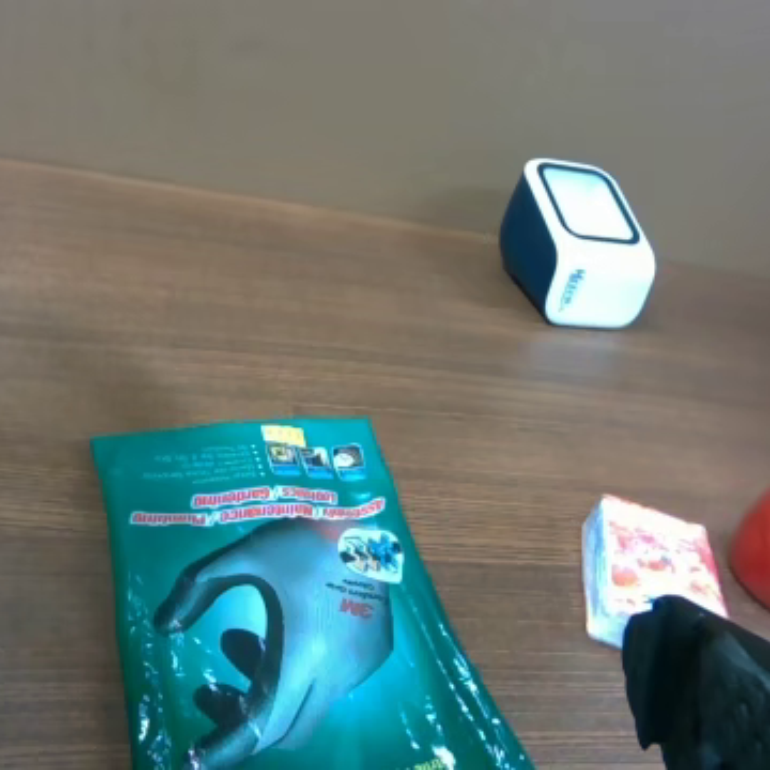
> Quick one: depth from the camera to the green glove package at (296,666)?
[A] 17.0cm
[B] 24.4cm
B
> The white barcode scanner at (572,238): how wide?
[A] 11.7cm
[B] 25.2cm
A
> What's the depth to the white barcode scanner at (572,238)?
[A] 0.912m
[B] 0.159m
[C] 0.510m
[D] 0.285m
C
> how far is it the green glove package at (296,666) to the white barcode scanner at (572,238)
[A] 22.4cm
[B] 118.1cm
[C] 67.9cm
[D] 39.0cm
D
